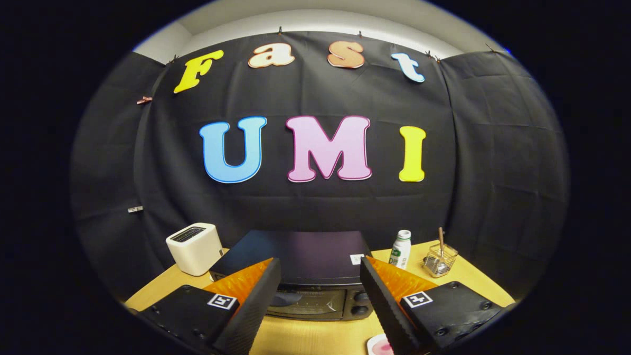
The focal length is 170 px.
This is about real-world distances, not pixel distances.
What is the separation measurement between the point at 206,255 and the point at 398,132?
1.007m

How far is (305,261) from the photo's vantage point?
0.973 ft

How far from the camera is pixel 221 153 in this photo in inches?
27.08

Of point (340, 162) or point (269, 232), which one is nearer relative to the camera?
point (269, 232)

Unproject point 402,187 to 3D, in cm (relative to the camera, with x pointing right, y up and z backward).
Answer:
(42.1, -5.3, -76.7)

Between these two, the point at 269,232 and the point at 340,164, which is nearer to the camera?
the point at 269,232

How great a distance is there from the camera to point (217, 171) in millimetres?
691

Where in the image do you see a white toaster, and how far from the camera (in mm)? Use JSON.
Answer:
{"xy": [195, 248], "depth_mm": 411}

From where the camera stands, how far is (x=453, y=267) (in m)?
0.380

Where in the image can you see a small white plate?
(381, 352)

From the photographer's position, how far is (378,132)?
74.2 centimetres

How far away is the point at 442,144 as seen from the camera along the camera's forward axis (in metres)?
0.767

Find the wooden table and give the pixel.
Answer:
(307,342)

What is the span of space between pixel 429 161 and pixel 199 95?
127.8 centimetres

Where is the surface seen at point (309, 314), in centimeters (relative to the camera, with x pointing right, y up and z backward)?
(-1.5, -29.8, -23.0)

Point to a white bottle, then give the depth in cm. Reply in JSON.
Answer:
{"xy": [400, 249], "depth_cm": 39.6}

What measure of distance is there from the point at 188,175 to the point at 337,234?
73.8 centimetres

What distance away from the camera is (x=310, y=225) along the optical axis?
29.21 inches

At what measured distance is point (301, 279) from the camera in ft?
0.782

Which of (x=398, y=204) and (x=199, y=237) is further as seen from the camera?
(x=398, y=204)

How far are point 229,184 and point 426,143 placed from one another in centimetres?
99.3

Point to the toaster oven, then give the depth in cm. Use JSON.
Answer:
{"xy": [302, 270], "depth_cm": 26.5}

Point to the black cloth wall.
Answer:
(508,149)
